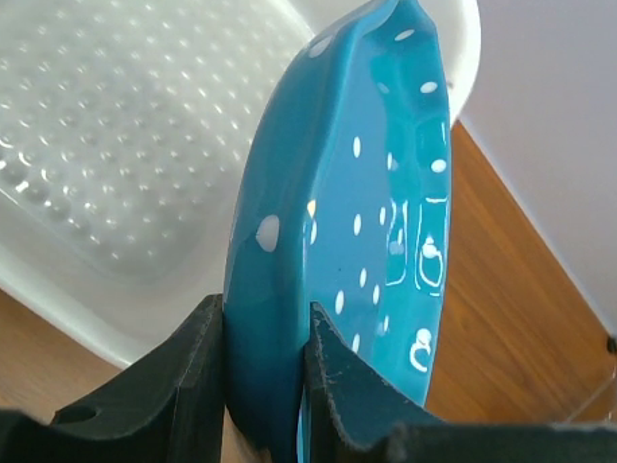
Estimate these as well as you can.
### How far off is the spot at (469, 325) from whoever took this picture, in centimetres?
about 56.2 cm

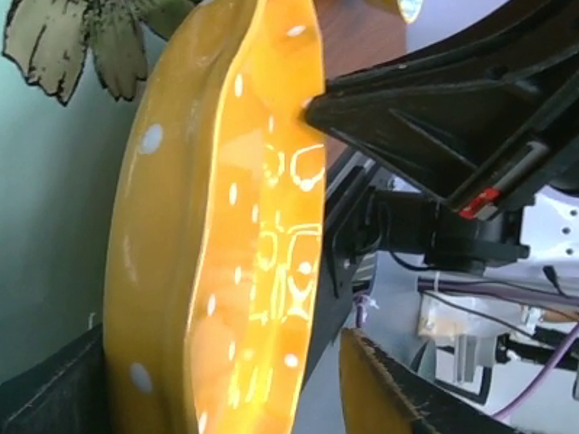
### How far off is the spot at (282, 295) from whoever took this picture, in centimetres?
about 26.8 cm

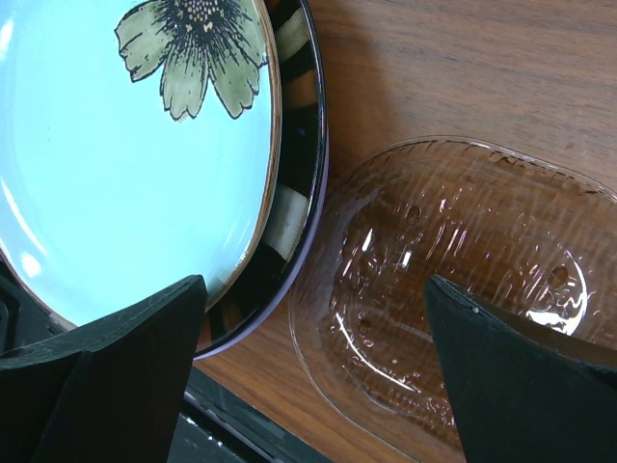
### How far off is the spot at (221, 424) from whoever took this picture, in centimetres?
about 25.9 cm

